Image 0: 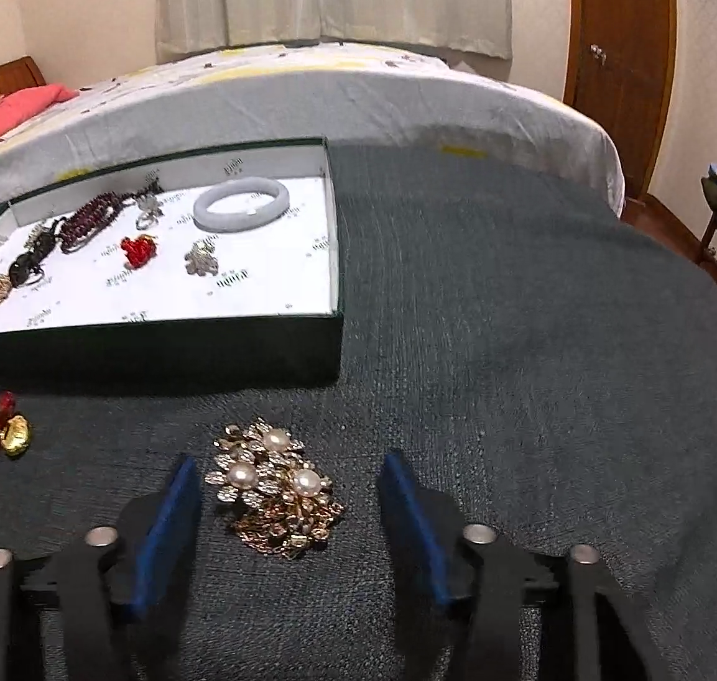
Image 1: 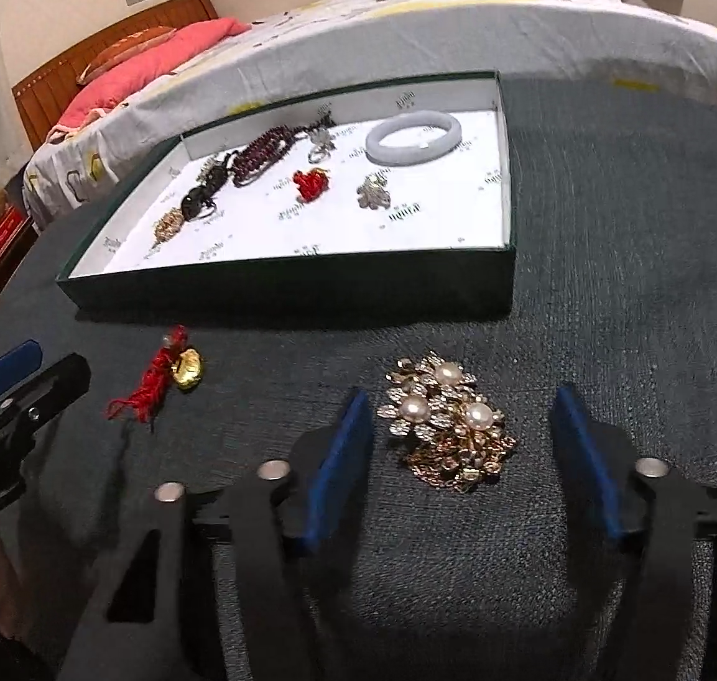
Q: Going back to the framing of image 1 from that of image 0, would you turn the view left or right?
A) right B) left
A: B)
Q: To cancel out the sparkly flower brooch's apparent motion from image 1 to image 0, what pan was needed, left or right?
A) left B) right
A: A)
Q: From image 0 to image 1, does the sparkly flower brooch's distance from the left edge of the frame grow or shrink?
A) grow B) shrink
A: A)
